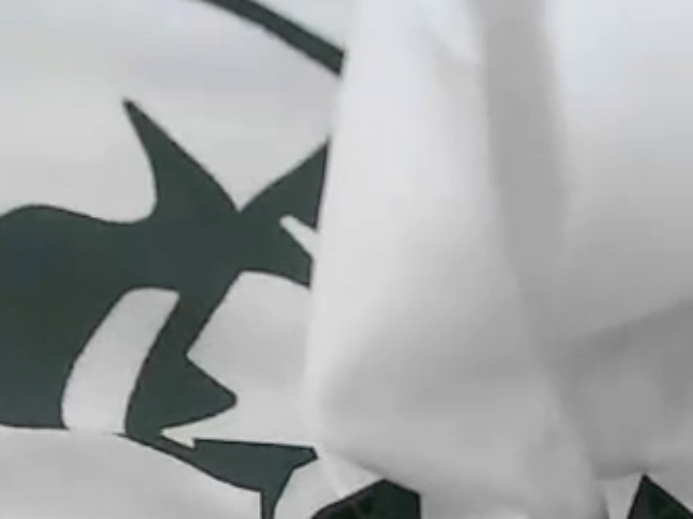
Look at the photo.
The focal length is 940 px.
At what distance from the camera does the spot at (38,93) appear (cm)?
about 12.4 cm
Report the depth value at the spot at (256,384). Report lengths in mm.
about 142 mm
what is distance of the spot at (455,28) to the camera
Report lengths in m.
about 0.097 m
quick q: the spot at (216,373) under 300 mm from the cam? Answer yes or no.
yes
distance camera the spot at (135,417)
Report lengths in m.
about 0.149 m
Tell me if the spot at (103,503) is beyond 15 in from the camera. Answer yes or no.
no
